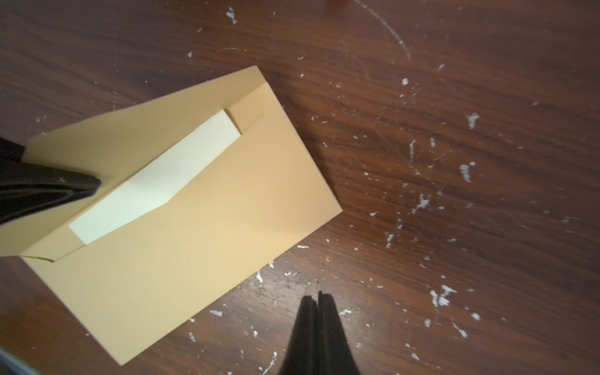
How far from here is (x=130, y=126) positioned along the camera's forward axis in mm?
126

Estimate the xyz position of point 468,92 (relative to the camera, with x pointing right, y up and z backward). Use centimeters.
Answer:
(14.6, 7.8, -18.4)

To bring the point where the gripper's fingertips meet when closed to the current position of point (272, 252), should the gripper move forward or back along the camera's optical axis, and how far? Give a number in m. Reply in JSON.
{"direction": "forward", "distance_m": 0.090}

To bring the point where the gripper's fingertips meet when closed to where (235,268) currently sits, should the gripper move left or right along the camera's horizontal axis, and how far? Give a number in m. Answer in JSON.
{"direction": "left", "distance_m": 0.060}

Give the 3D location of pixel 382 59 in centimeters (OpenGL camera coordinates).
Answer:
(7.5, 11.3, -19.9)

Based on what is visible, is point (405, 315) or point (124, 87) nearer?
point (405, 315)

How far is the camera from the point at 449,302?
0.166 meters

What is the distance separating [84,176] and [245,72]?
11.9 cm

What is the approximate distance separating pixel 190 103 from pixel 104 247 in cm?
14.3

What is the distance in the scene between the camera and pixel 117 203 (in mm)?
163

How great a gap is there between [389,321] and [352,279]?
0.041 m

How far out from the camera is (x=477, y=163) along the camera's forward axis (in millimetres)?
176

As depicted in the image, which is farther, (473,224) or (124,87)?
(124,87)

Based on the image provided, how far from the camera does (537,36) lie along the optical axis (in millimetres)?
181

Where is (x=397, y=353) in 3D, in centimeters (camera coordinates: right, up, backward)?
(7.5, -12.3, -16.7)

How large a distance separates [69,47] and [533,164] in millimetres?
498

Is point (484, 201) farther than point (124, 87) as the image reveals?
No

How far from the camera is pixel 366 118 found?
0.636 ft

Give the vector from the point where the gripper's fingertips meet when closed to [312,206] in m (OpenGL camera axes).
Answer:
(0.008, 0.035, -0.089)

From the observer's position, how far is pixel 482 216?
0.559 feet

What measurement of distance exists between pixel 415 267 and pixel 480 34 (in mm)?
202

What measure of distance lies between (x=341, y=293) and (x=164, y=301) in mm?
157

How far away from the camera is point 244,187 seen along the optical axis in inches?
7.08

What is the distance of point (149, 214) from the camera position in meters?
0.177

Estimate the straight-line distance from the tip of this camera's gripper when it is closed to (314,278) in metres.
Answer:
0.091
